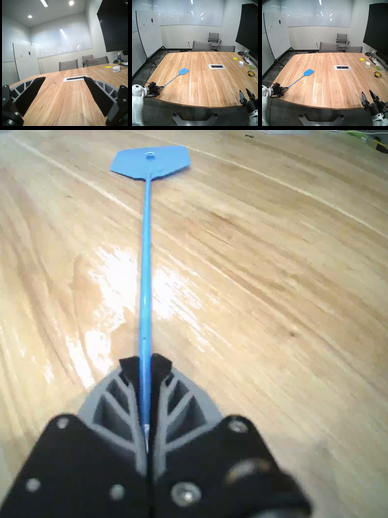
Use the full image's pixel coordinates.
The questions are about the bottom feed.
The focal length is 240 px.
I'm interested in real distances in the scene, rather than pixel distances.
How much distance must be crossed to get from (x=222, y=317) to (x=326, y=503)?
101 mm

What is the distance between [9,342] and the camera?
114mm

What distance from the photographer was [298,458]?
101 millimetres

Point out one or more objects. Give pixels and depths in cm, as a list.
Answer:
- light-brown wood-plank table (121, 287): 14.9 cm

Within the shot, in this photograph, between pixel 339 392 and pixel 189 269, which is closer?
pixel 339 392

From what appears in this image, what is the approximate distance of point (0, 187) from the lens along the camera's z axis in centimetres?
23.6

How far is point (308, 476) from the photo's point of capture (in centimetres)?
9.7

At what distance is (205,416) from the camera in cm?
8.6

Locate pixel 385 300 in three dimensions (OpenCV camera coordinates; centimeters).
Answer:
(14.1, -1.6, 17.1)

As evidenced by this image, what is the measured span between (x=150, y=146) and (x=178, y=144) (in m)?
0.048

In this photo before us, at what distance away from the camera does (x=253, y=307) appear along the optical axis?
0.151 metres

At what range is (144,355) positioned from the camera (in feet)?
0.392

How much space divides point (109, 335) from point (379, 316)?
0.174m

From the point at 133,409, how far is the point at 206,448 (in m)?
0.034

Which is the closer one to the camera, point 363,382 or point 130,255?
point 363,382

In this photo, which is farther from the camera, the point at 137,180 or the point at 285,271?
the point at 137,180

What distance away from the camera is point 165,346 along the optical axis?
4.97 inches

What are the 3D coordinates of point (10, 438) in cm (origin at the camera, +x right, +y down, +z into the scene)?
(-7.8, 5.1, 8.7)
